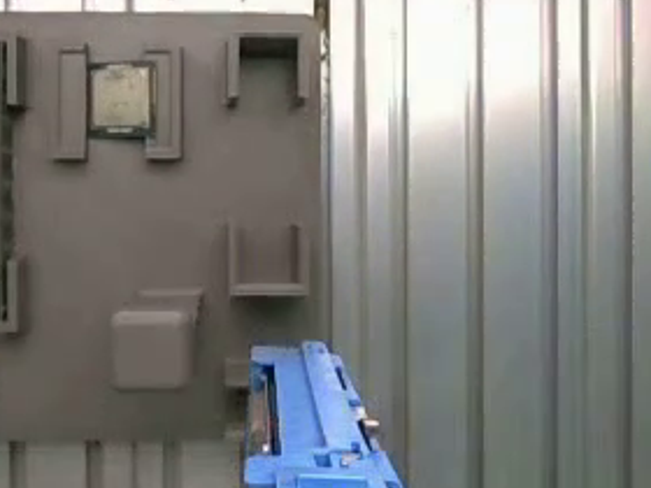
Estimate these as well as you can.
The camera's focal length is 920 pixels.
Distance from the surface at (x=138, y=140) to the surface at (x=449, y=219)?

16.7 centimetres

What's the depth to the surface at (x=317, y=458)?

16.0 centimetres

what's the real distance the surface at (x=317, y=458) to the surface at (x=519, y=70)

36.7 centimetres

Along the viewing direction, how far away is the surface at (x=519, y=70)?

48.8 centimetres

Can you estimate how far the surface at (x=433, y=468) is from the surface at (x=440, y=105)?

19.1 centimetres

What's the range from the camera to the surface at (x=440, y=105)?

48.5 centimetres

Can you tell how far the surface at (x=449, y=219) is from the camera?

48.9 centimetres

